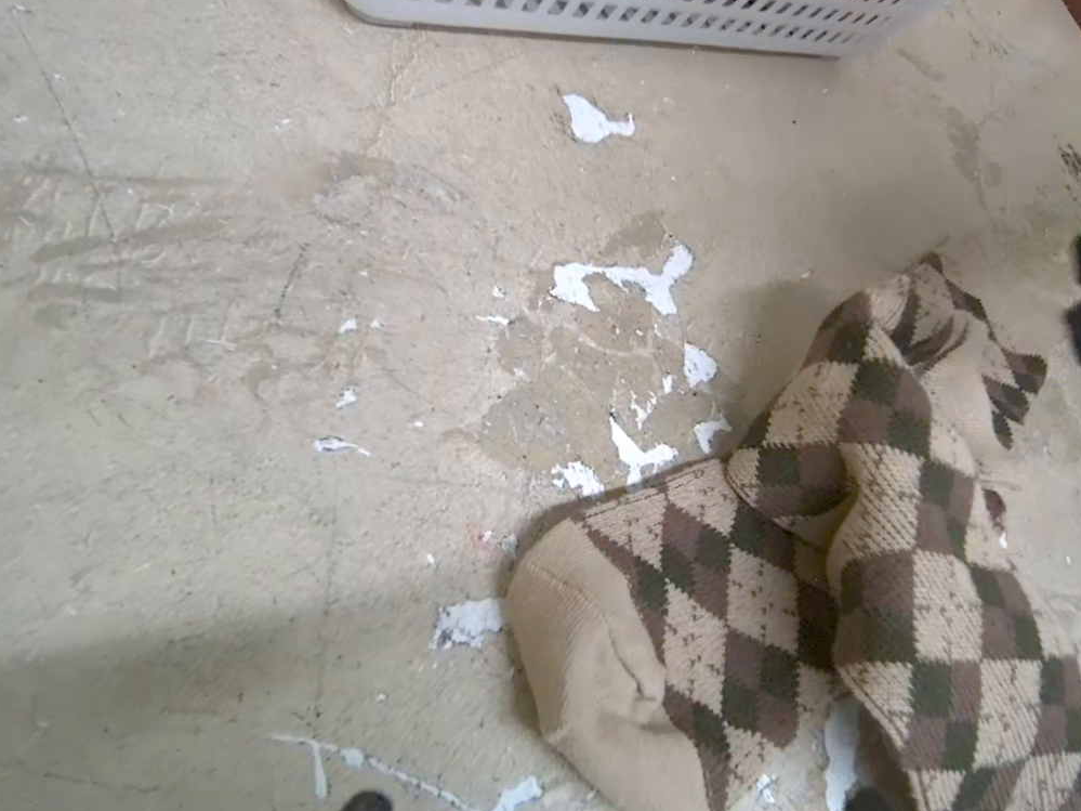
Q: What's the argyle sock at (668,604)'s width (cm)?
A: 8.0 cm
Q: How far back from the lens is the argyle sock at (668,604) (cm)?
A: 19.5 cm
